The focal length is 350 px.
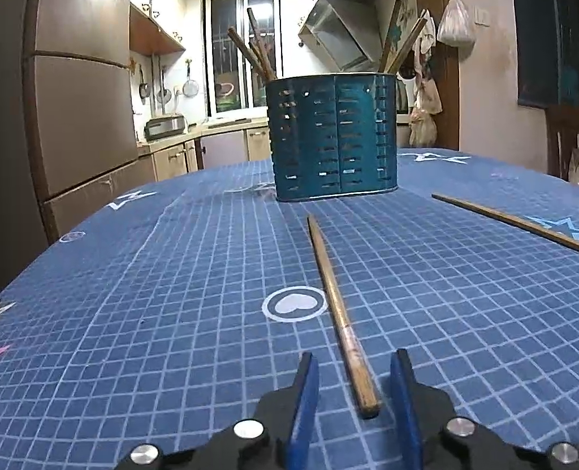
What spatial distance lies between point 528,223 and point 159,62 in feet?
11.829

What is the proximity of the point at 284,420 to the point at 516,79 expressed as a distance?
183.4 cm

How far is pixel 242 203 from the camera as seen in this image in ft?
1.376

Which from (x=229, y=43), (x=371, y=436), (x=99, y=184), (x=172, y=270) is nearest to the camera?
(x=371, y=436)

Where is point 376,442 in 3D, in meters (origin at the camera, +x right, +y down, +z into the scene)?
(0.026, 0.066, 0.093)

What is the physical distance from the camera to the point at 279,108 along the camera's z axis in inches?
14.55

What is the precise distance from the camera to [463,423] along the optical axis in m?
0.064

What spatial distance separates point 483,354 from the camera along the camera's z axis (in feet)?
0.399

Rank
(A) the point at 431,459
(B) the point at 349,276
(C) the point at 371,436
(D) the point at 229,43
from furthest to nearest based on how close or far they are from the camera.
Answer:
(D) the point at 229,43
(B) the point at 349,276
(C) the point at 371,436
(A) the point at 431,459

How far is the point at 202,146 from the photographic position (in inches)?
116.75

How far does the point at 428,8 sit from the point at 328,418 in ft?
5.825

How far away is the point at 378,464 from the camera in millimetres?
85

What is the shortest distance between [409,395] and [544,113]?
6.424 ft

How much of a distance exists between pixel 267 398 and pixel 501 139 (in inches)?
68.24

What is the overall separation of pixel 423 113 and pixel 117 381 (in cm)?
158.7

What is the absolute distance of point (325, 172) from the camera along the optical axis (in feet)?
1.268

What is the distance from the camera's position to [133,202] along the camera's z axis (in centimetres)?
57.7

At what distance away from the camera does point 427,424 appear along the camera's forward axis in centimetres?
6.9

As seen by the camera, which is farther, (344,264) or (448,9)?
(448,9)

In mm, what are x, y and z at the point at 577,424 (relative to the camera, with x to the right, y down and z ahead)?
(94, 62, 73)

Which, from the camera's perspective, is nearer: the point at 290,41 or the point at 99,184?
the point at 99,184

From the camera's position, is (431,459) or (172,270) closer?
(431,459)

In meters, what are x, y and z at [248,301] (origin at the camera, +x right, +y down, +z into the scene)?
(-0.024, 0.037, 0.195)
